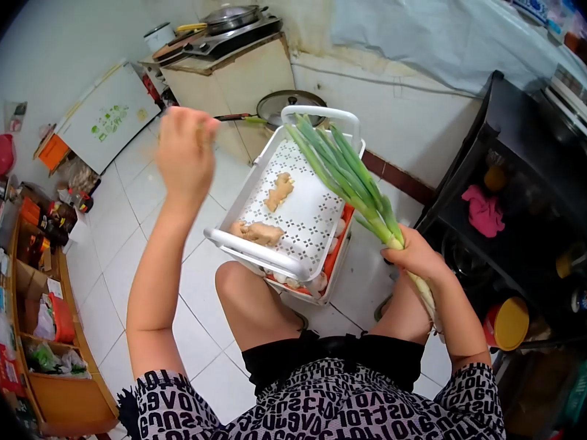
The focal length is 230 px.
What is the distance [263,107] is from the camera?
92.2 centimetres

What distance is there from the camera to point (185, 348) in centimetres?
89.6

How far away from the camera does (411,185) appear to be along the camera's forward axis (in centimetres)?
103.9

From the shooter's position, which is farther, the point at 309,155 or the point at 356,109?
the point at 356,109

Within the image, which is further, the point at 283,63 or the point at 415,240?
the point at 283,63

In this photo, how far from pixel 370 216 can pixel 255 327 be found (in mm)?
362

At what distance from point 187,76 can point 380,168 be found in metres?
1.062

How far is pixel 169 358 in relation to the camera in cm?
24.1

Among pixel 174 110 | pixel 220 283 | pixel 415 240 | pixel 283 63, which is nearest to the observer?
pixel 174 110

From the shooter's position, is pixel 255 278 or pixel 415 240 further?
pixel 255 278

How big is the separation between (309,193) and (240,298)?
0.978 ft

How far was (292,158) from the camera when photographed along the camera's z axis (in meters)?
0.545

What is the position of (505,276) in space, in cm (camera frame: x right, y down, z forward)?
(59.2, 16.3, 40.6)

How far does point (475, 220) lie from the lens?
437 mm

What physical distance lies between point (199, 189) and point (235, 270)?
35.9 centimetres

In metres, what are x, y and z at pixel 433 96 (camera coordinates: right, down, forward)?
(0.490, -0.435, 0.594)

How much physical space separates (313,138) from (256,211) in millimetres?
209

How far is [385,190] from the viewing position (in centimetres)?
109.5

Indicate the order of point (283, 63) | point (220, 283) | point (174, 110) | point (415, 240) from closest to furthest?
point (174, 110)
point (415, 240)
point (220, 283)
point (283, 63)

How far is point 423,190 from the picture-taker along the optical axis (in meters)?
0.998

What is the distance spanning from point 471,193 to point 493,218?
9.8 centimetres

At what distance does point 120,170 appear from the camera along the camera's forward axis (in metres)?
1.612

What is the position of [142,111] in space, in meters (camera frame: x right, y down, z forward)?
(-1.434, -1.012, 1.598)
